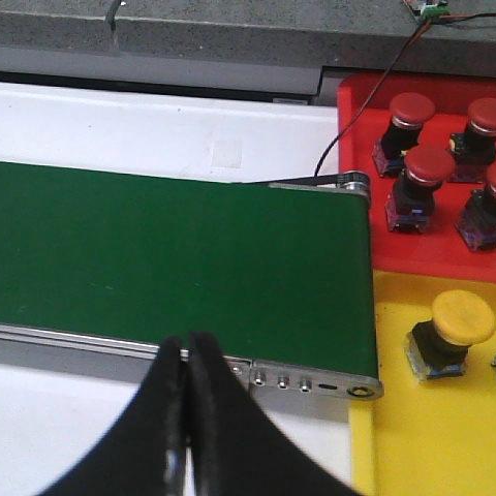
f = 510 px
The move from the red button at (411, 107) to the red tray at (437, 252) in camera left/right, up/down and forward/back is 1 inch to the right, 5 inches down and 0 inches back.
As seen in the photo, from the yellow button at (465, 320) the gripper is off to the left.
The way the yellow tray at (439, 436) must go, vertically in the frame, to land at the yellow button at (465, 320) is up.
